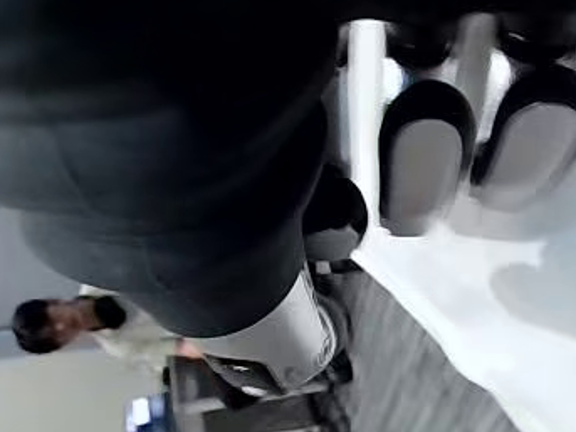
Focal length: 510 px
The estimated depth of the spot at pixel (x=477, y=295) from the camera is 0.22 meters.
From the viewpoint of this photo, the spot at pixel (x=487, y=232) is 0.20 meters away.
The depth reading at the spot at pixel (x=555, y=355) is 0.19 meters.
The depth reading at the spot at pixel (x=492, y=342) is 0.22 meters.
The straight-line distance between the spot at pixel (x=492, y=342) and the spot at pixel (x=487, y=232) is 0.06 meters.
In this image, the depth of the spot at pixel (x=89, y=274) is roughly 0.08 meters.
